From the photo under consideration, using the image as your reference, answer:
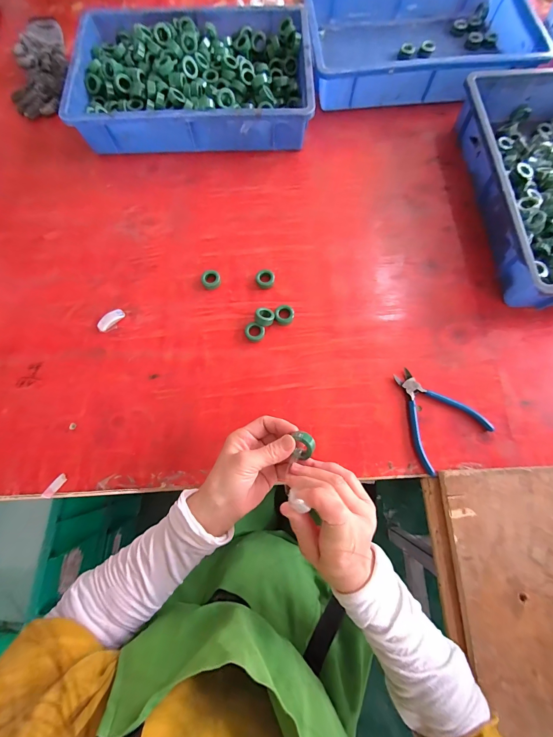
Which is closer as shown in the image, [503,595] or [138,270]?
[503,595]

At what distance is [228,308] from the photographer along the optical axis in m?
0.497

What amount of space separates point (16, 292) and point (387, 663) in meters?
0.712

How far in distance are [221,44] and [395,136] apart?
1.268 feet

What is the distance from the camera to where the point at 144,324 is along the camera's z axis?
0.490 m

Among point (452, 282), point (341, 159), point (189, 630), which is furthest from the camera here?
point (341, 159)

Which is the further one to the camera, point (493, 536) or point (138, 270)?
point (138, 270)

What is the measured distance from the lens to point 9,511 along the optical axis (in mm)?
860

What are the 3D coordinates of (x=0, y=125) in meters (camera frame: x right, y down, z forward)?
(-0.569, -0.502, 0.626)

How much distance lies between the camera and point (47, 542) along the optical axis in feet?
2.110

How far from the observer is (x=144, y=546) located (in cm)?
32.6

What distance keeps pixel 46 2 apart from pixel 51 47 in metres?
0.225

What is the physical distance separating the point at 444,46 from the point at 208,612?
112.3cm

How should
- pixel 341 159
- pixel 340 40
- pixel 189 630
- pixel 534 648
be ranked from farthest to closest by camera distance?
pixel 340 40
pixel 341 159
pixel 534 648
pixel 189 630

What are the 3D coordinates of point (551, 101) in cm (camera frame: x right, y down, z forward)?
(51.3, -49.9, 56.6)

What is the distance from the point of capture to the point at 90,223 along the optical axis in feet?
1.800

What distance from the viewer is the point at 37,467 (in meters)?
0.427

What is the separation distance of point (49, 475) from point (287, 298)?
43.5 cm

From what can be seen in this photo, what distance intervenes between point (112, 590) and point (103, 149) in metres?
0.698

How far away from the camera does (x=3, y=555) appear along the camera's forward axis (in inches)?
32.73

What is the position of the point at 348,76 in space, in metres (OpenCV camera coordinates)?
(0.131, -0.534, 0.554)

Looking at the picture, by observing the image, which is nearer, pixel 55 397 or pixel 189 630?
pixel 189 630

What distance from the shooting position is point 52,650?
10.01 inches
